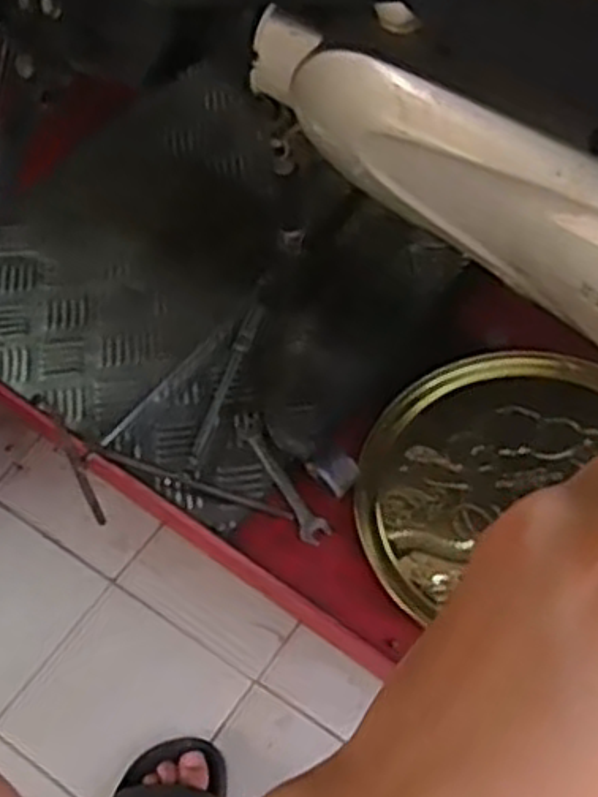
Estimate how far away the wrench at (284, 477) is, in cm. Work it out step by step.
Edge pixels: (237, 413), (319, 540)
Real size across the view ≈ 11.6 cm
Apparent size = √((319 - 237)² + (540 - 413)²) = 151 px
Focal length ≈ 990 px
Distance from the camera = focal length · real size / apparent size = 990 · 11.6 / 151 = 76.1 cm
